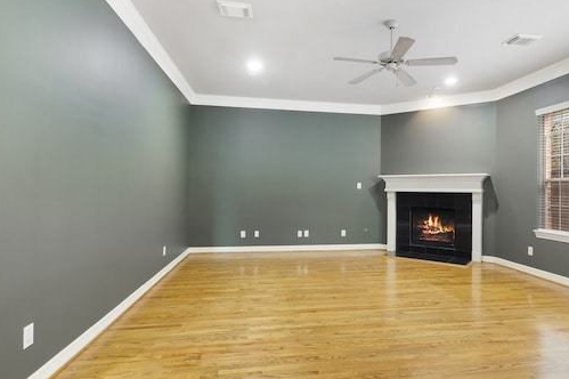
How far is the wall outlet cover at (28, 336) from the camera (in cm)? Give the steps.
Endpoints: (28, 324), (28, 347)
True span ≈ 13.2 cm
Apparent span = 347 − 324 = 23 px
Focal length ≈ 320 px
Distance from the camera = focal length × true span ÷ apparent span = 320 × 13.2 ÷ 23 = 183.7 cm
